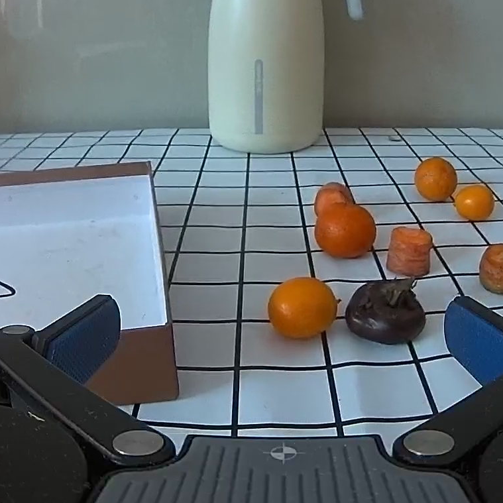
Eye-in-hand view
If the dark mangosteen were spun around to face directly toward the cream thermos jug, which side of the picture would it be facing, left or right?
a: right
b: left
b

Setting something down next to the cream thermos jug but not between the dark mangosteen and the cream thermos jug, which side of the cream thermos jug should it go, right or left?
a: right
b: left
b

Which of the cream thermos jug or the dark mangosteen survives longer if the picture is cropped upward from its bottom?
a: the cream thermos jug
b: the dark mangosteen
a

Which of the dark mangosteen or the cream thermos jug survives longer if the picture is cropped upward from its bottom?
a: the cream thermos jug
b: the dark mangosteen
a

